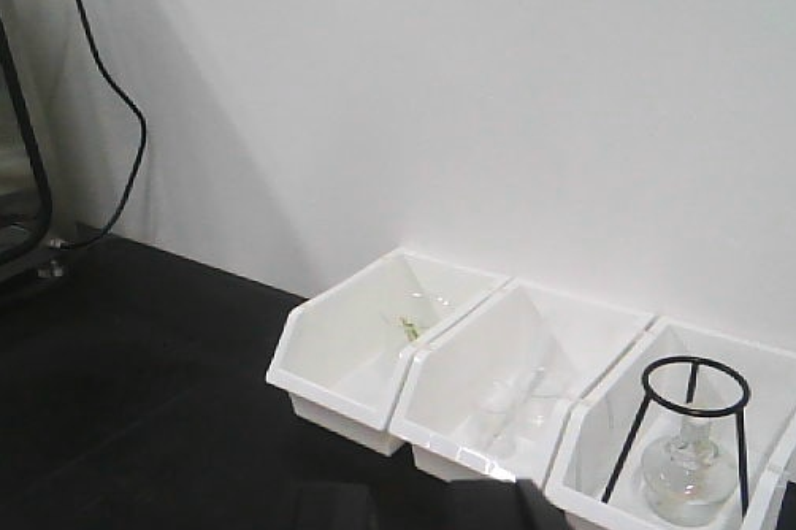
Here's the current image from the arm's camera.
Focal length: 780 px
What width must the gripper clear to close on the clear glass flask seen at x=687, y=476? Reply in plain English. I'd put it at 0.076 metres.
